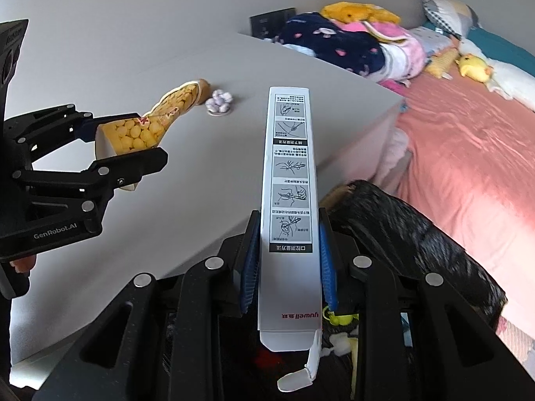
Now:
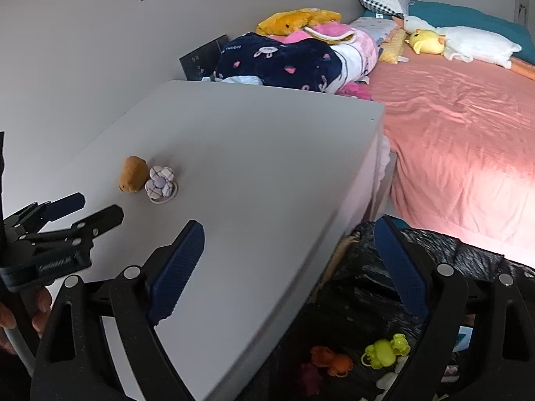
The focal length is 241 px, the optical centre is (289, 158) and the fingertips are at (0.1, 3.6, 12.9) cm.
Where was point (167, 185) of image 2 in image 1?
[225, 104]
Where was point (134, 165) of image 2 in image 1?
[202, 85]
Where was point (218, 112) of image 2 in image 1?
[274, 67]
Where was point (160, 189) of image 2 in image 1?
[218, 106]
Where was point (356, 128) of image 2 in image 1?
[375, 106]
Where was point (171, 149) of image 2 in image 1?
[232, 82]
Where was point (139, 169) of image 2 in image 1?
[205, 89]
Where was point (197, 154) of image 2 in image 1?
[252, 91]
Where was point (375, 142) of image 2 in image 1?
[386, 125]
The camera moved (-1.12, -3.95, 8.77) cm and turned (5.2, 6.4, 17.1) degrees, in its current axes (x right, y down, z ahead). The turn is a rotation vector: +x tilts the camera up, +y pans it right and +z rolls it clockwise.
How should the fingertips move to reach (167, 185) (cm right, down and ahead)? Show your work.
In image 1: (225, 104)
Lens distortion: too large to triangulate
Depth by eye ≈ 23.1 cm
Right of the camera ≈ -12.9 cm
Down from the camera ≈ 2.9 cm
From the fingertips = (right, down, depth) - fingertips = (-12.9, 2.9, 23.1) - (0.1, 3.6, 12.9) = (-13.0, -0.7, 10.2) cm
Between the fingers? no
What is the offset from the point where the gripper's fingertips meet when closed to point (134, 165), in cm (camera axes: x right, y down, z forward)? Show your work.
In image 1: (202, 85)
Lens distortion: too large to triangulate
Depth by eye ≈ 24.1 cm
Right of the camera ≈ -18.4 cm
Down from the camera ≈ 0.9 cm
From the fingertips = (right, down, depth) - fingertips = (-18.4, 0.9, 24.1) - (0.1, 3.6, 12.9) = (-18.5, -2.7, 11.2) cm
Between the fingers? no
